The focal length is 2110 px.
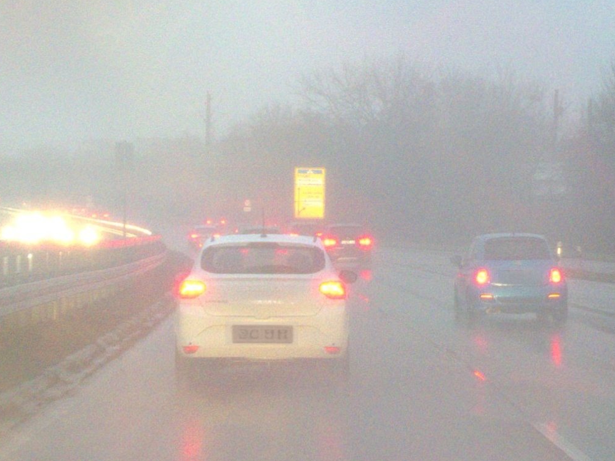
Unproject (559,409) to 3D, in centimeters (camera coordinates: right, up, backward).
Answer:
(392, -277, -3263)

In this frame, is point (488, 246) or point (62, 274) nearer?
point (62, 274)

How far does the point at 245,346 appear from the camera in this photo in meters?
19.4

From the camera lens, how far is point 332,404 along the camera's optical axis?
1953 cm

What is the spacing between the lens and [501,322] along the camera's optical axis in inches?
1293

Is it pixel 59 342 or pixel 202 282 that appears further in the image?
pixel 59 342

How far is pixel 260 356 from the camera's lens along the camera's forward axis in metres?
19.5

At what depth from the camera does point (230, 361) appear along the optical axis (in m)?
19.5

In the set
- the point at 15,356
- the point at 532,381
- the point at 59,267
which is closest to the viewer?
the point at 15,356

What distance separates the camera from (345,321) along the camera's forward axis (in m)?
19.5

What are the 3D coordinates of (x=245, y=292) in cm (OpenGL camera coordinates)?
(-57, -57, -1949)

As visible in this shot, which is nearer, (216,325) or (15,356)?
(216,325)

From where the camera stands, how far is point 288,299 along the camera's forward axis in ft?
64.0

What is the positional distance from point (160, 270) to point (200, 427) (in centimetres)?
148

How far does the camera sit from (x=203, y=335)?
64.0 ft

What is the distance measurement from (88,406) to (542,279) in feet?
47.8

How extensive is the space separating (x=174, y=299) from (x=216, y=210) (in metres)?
0.90

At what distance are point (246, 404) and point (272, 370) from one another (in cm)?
39

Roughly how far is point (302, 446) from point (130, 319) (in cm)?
197

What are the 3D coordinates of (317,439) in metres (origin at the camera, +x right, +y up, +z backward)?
(0.10, -1.92, -19.44)

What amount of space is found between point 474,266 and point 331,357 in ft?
44.5

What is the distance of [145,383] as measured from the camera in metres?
19.4

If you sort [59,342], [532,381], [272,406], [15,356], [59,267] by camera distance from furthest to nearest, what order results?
[532,381]
[59,267]
[59,342]
[15,356]
[272,406]
